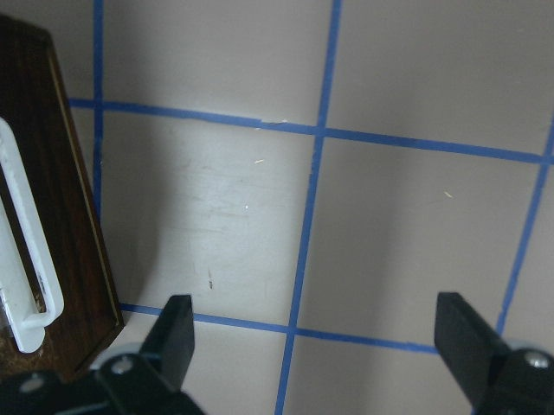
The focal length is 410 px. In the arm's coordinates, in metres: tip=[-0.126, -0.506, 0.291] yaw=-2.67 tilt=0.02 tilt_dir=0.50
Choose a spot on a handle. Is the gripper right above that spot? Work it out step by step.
Handle: at (28, 323)
Going straight down, the gripper lands at: (305, 187)
Gap right in the picture ≈ -0.213 m
Gap up in the picture ≈ -0.077 m
Picture right, in the arm's axes = (cos(yaw), sin(yaw)) = (cos(-2.67), sin(-2.67)) = (-0.891, -0.454)
Picture up, in the arm's axes = (-sin(yaw), cos(yaw)) = (0.454, -0.891)
Move = gap right × picture right + gap up × picture up = -0.213 × (-0.891, -0.454) + (-0.077) × (0.454, -0.891) = (0.155, 0.165) m
Target = tip + move = (-0.126, -0.506) + (0.155, 0.165) = (0.029, -0.341) m
Distance to move = √(0.155² + 0.165²) = 0.226 m
Lined up (within 0.02 m)? 0.226 ≥ 0.02, so no
